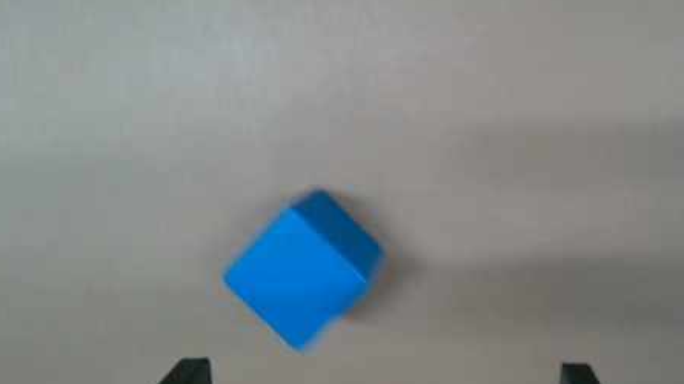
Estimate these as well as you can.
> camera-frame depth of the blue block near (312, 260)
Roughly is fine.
It's roughly 10 inches from the lens.
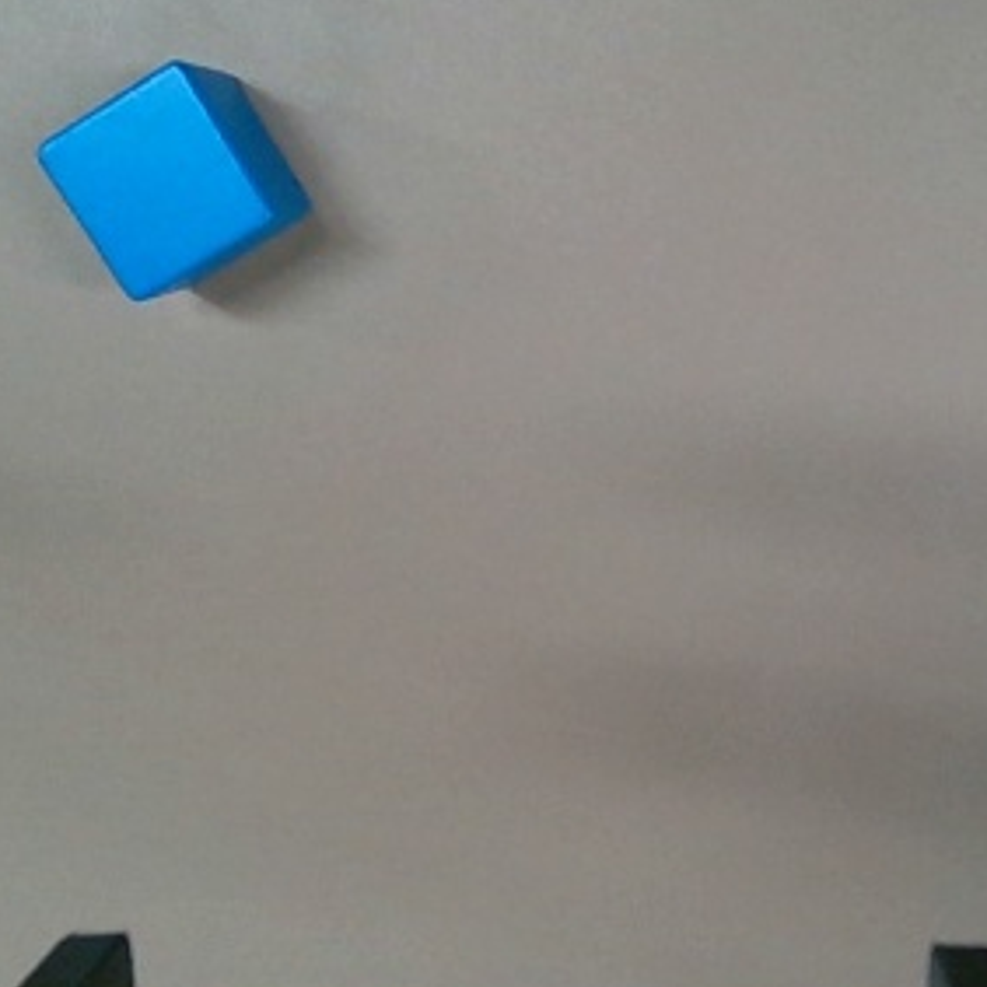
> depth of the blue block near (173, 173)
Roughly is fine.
It's roughly 15 inches from the lens.
